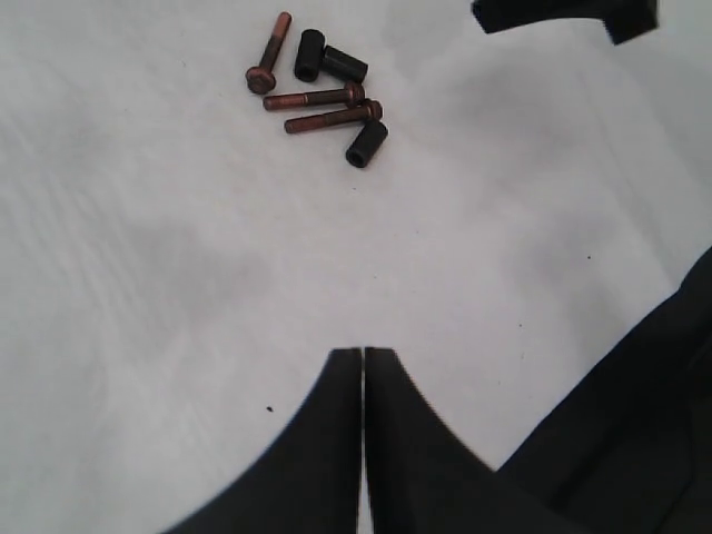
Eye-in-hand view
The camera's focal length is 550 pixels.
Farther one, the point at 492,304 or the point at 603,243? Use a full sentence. When the point at 492,304 and the point at 603,243 are compared by camera distance, the farther is the point at 603,243.
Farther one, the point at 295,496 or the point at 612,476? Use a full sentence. When the point at 295,496 and the point at 612,476 are compared by camera distance, the farther is the point at 612,476.
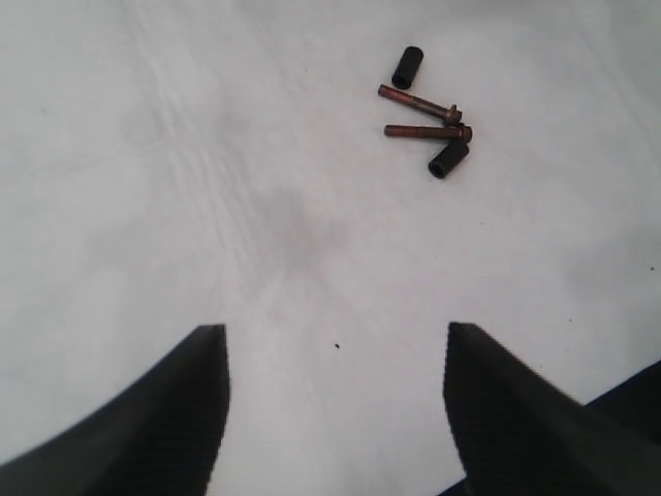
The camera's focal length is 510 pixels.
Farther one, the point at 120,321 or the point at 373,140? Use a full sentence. When the point at 120,321 and the point at 373,140 are compared by camera distance, the farther is the point at 373,140.
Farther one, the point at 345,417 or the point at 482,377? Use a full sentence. When the point at 345,417 and the point at 482,377 are compared by camera distance, the farther is the point at 345,417.
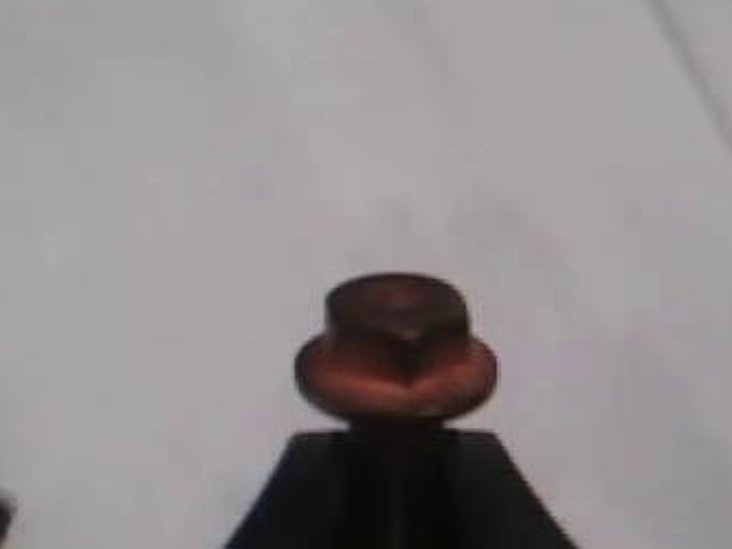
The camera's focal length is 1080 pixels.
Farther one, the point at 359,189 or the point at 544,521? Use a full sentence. When the point at 359,189 and the point at 544,521 are compared by camera distance, the farther is the point at 359,189.
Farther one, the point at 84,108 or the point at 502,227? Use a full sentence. When the point at 84,108 and the point at 502,227 are compared by camera distance, the farther is the point at 502,227.
